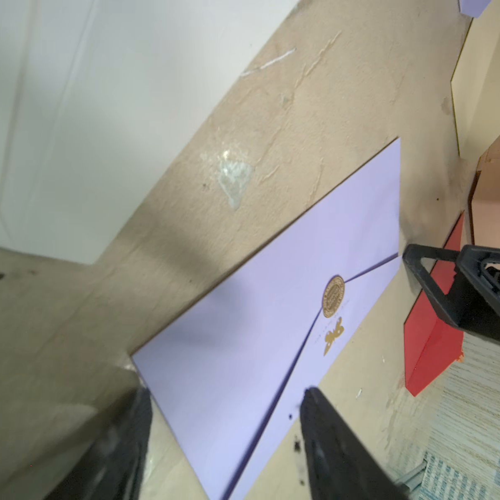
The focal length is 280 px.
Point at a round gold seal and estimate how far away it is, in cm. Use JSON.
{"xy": [335, 288], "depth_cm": 17.3}
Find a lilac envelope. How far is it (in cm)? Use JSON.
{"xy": [229, 367], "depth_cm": 12.2}
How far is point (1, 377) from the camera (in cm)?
6.9
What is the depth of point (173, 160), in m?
0.09
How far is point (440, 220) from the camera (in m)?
0.30
